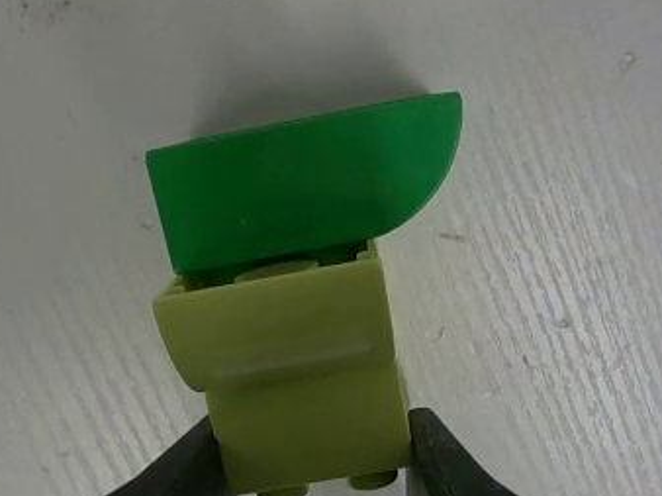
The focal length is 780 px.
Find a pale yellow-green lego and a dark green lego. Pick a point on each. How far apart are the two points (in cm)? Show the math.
Pale yellow-green lego: pixel (304, 391), depth ≈ 12.5 cm
Dark green lego: pixel (308, 195), depth ≈ 11.9 cm
Gap in the image plane ≈ 3.0 cm
Depth gap = 12.5 - 11.9 = 0.6 cm
Distance = sqrt(gap in the image plane^2 + depth gap^2) = sqrt(3.0^2 + 0.6^2) = 3.1 cm
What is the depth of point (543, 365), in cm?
15.8
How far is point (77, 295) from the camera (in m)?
0.154
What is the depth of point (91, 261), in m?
0.153
